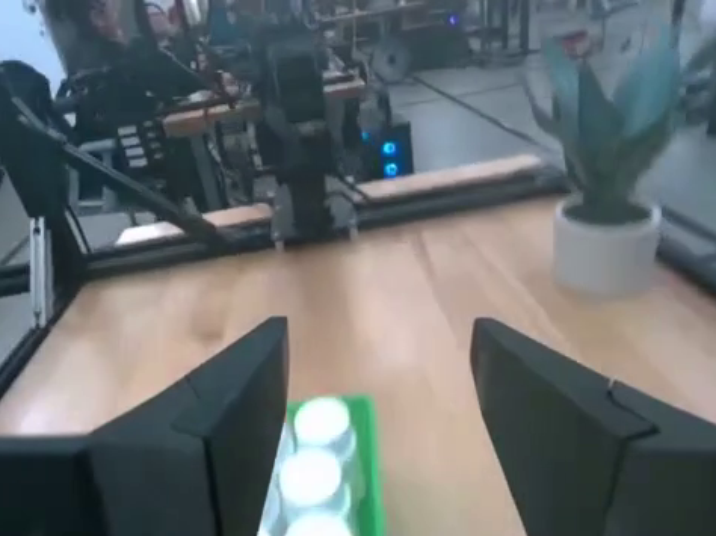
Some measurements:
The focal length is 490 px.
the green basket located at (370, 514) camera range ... 26.5 centimeters
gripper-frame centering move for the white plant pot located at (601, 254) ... right: 24.7 centimeters / down: 9.5 centimeters
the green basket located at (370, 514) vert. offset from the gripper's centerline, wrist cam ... down: 16.1 centimeters
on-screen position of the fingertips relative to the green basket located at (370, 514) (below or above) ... above
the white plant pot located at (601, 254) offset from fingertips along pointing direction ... 35.3 centimeters
